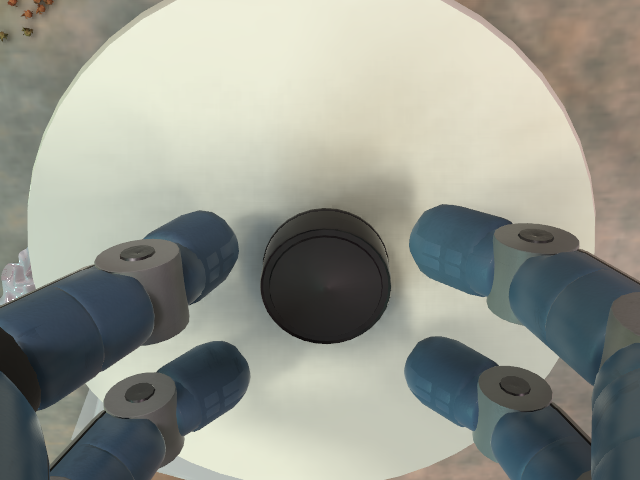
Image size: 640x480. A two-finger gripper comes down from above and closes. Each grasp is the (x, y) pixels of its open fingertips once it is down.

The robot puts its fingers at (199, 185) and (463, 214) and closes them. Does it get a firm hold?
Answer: No

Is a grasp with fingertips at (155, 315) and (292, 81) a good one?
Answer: No

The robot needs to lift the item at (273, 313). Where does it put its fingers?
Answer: [[230, 271], [426, 270]]

